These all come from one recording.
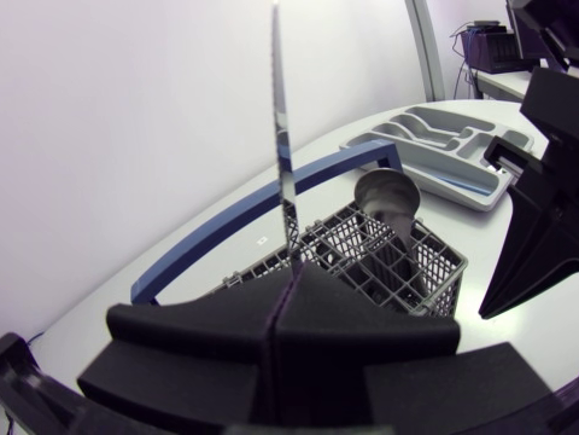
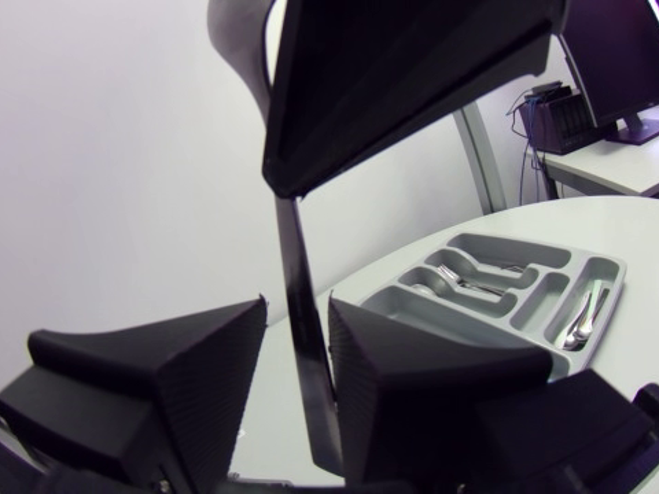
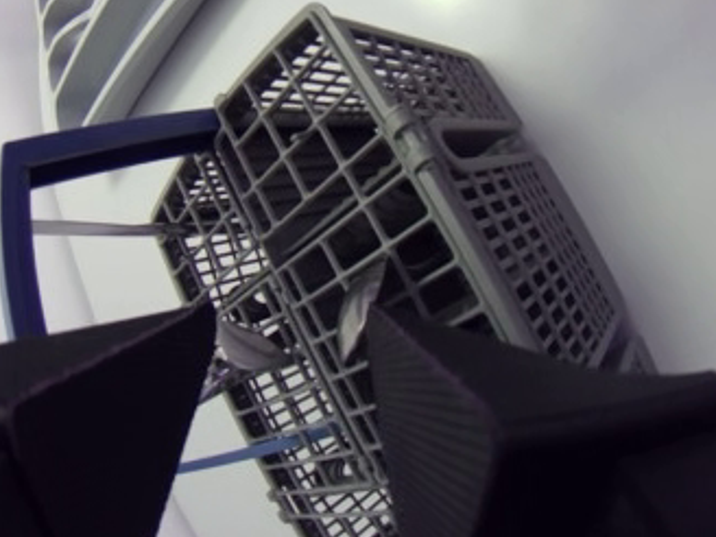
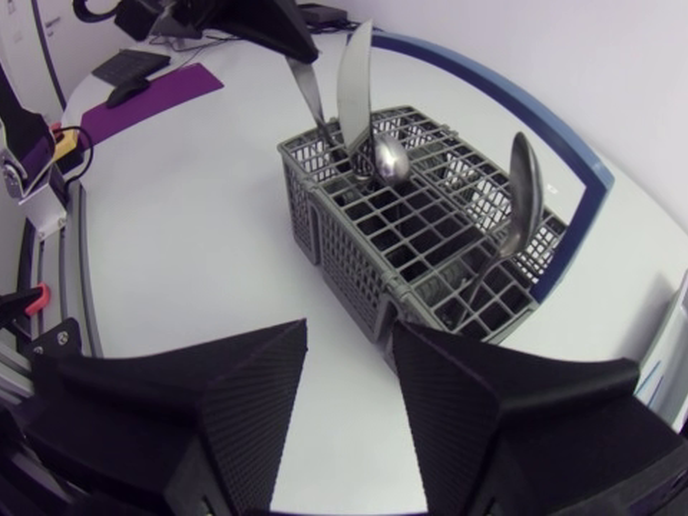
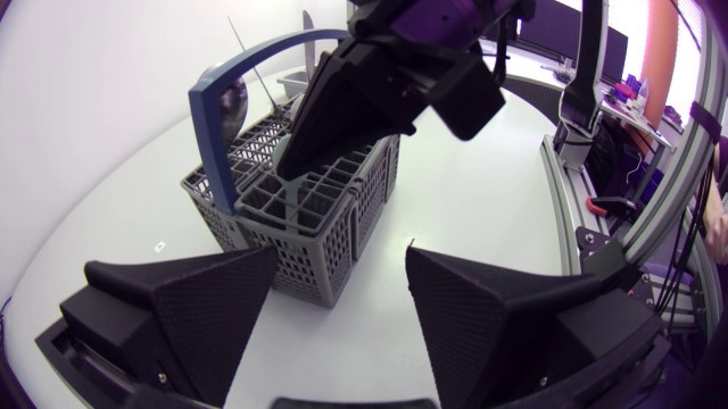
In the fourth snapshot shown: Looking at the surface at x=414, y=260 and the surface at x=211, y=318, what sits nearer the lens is the surface at x=414, y=260.
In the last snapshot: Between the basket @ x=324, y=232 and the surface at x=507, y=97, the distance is 0.798 meters.
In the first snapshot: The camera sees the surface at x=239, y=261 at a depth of 0.480 meters.
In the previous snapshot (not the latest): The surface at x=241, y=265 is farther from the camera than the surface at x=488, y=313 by 0.152 meters.
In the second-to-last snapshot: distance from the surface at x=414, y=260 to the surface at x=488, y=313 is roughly 0.055 meters
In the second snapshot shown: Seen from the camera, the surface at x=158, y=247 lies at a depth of 0.569 meters.
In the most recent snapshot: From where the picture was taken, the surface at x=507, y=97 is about 0.684 meters away.
